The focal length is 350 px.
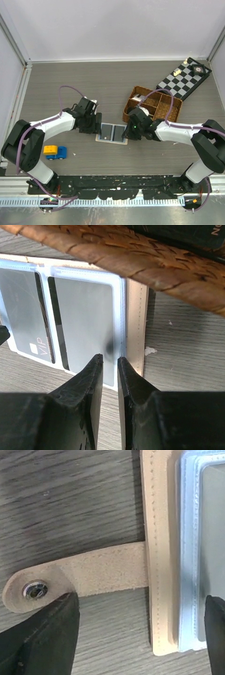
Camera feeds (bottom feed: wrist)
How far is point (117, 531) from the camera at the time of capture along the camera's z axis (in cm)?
14.2

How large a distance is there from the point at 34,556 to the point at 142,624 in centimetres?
6.1

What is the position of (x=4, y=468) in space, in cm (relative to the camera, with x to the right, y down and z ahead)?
(-3.7, -3.2, 12.4)

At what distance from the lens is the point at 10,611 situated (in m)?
0.151

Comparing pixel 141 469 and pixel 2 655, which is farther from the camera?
pixel 141 469

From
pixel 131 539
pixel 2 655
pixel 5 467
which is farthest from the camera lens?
pixel 131 539

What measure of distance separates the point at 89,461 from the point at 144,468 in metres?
0.020

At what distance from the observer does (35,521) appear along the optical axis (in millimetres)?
134

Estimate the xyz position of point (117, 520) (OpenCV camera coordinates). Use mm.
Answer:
(2, -17, 139)

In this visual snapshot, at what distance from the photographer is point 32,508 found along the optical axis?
0.132m

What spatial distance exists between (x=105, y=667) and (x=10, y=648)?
93 millimetres

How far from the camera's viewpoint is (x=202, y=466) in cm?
12.6

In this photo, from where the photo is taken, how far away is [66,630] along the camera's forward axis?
0.425 feet

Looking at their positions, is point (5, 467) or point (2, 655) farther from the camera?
point (5, 467)

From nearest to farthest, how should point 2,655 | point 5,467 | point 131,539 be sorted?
point 2,655 < point 5,467 < point 131,539

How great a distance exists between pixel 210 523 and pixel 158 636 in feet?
0.202

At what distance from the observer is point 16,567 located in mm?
142

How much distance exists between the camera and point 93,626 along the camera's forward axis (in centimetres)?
16.2

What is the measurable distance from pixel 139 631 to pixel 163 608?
18 mm

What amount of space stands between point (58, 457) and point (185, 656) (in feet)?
0.389

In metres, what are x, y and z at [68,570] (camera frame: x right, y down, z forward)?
(-0.018, 0.003, 0.146)

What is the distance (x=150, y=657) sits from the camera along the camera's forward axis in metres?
0.178

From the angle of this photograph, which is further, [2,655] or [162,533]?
[162,533]
